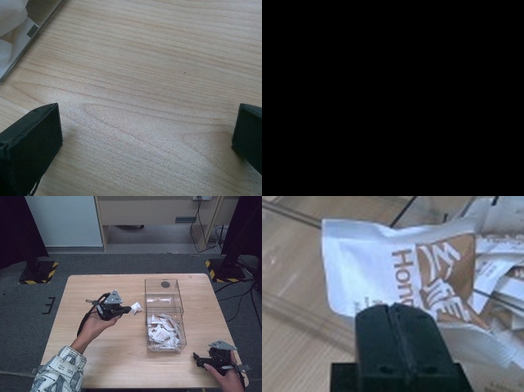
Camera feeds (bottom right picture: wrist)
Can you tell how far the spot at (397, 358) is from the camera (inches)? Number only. 3.4
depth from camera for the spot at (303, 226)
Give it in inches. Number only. 7.9
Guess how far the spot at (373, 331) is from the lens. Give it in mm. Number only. 97
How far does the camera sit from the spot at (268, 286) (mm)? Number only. 268
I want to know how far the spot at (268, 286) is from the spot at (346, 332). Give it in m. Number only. 0.060
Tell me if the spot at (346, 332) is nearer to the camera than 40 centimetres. Yes.
